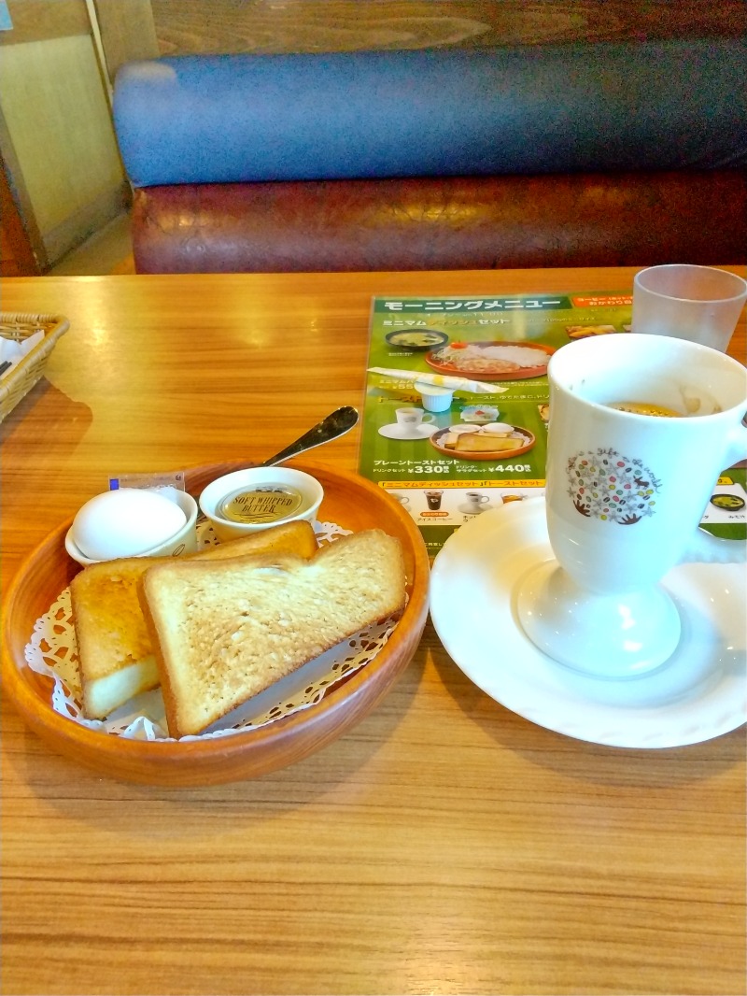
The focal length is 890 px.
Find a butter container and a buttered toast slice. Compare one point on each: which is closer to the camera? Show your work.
Butter container: pixel (259, 500), depth ≈ 48.1 cm
Buttered toast slice: pixel (260, 618), depth ≈ 39.1 cm
Comparison: 39.1 < 48.1
Answer: buttered toast slice
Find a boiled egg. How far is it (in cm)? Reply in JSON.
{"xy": [125, 523], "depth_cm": 44.2}
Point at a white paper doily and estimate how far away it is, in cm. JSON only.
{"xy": [148, 704], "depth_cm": 38.5}
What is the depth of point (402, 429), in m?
0.588
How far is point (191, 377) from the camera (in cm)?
67.3
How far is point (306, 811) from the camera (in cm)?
35.8
